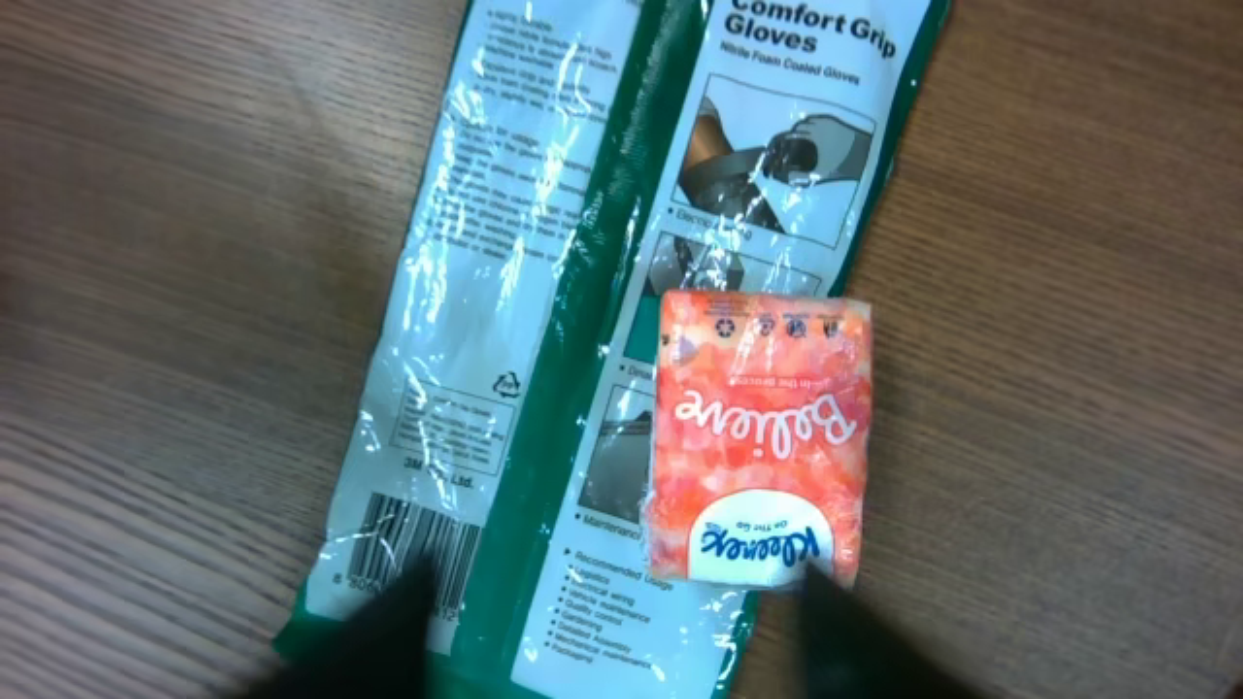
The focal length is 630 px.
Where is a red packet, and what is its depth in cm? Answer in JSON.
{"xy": [752, 507], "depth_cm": 15.7}
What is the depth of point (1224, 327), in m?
0.18
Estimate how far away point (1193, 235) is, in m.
0.18
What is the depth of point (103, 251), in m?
0.21
